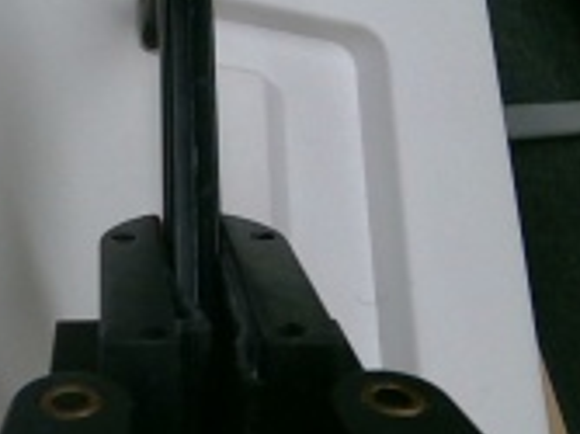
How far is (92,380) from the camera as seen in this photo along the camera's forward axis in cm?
7.2

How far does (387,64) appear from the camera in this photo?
261 millimetres

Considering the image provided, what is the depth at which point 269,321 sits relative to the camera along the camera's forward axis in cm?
8.3

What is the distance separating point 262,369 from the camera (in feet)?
0.258

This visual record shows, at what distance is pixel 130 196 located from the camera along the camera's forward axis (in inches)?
7.79

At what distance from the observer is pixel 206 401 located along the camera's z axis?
0.286ft

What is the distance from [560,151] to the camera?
159.7 cm

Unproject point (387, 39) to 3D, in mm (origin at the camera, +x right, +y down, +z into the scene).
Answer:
(31, -59, 263)

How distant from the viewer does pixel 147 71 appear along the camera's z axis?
0.686 feet

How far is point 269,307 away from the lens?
0.086 metres
